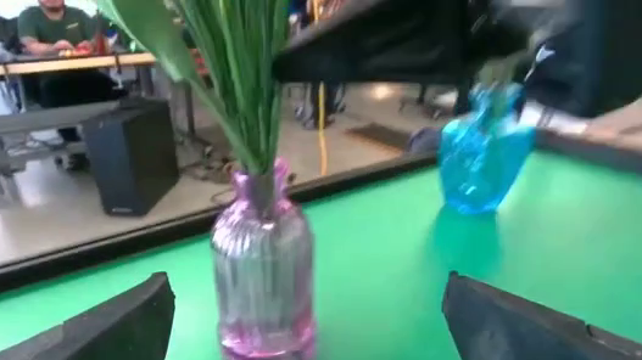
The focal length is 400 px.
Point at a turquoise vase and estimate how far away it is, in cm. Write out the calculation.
Pixel: (485, 147)
Edges: (451, 204), (517, 85)
Apparent span = √((517 − 451)² + (204 − 85)²) = 136 px
Actual span ≈ 13.2 cm
Depth = focal length × actual span / apparent span = 400 × 13.2 / 136 = 38.8 cm
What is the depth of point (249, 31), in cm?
17.0
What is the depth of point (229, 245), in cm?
20.9
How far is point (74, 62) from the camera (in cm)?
238.4
